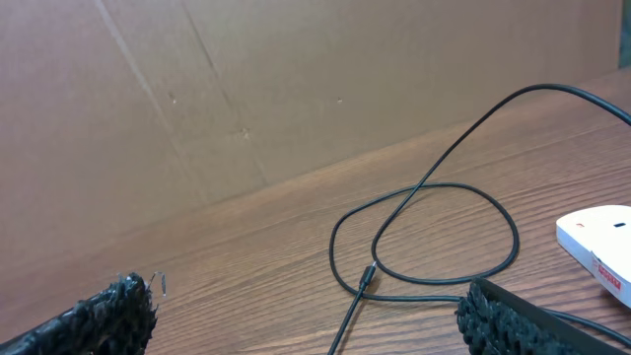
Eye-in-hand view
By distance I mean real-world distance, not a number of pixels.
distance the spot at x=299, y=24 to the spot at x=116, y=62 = 34.1 cm
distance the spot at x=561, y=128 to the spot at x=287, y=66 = 44.3 cm
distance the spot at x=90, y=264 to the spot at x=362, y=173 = 57.9 cm
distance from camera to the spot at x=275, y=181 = 66.9 cm
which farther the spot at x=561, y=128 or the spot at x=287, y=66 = the spot at x=287, y=66
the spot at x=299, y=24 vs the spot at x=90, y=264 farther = the spot at x=90, y=264
